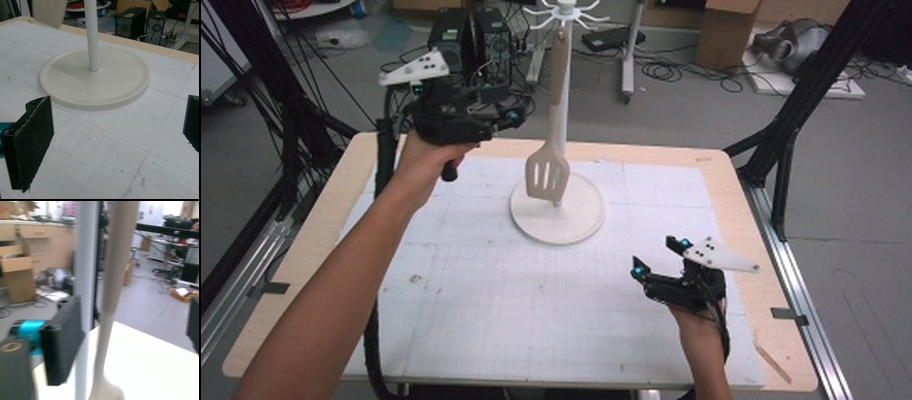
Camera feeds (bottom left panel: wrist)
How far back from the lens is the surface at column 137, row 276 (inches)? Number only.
144.8
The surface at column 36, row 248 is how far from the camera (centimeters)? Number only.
274.9
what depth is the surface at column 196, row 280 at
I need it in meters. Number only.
3.315
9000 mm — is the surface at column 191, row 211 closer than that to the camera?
yep
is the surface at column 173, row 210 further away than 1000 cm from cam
nope
